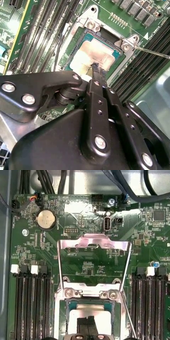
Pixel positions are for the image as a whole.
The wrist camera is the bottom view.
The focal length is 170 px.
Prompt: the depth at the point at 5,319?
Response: Its depth is about 178 millimetres.

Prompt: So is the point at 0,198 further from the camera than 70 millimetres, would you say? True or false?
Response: true

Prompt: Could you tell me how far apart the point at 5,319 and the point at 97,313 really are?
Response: It comes to 100 millimetres.

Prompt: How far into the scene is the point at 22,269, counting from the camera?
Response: 165 millimetres from the camera.

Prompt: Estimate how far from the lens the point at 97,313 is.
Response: Estimated at 168 millimetres.

